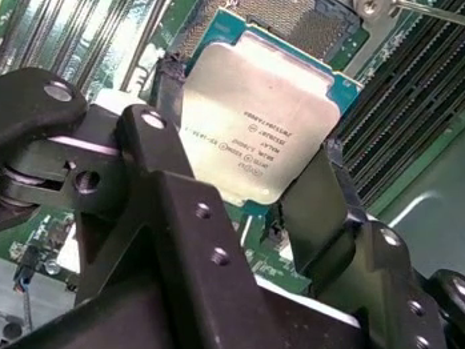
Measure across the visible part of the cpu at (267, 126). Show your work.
True size ≈ 4.3 cm
Opposite edges: (185, 79), (313, 153)
Apparent size = √((313 − 185)² + (153 − 79)²) = 148 px
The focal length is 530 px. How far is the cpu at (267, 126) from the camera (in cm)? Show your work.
Distance = focal length × true size / apparent size = 530 × 4.3 / 148 = 15.4 cm
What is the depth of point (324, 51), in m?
0.186
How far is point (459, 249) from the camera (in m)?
0.188
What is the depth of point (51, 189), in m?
0.105
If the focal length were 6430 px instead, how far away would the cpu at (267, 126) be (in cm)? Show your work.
Distance = focal length × true size / apparent size = 6430 × 4.3 / 148 = 186.8 cm
